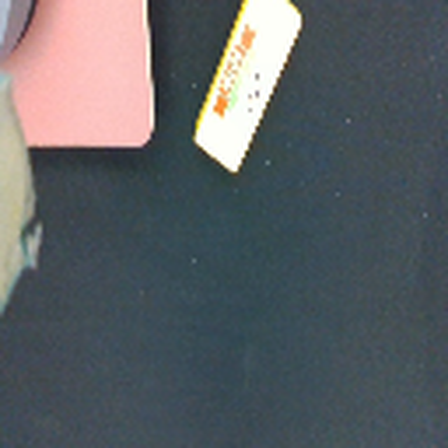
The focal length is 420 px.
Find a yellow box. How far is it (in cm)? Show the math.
Location: (246, 85)
Edges: (219, 70), (271, 90)
Size in pixels = √((271 - 219)² + (90 - 70)²) = 56 px
Physical size ≈ 3.4 cm
Distance = focal length · physical size / size in pixels = 420 · 3.4 / 56 = 25.5 cm
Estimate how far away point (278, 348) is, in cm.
34.7
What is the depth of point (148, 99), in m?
0.25
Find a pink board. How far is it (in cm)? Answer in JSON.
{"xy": [78, 78], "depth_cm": 24.5}
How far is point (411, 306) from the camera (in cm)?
34.3
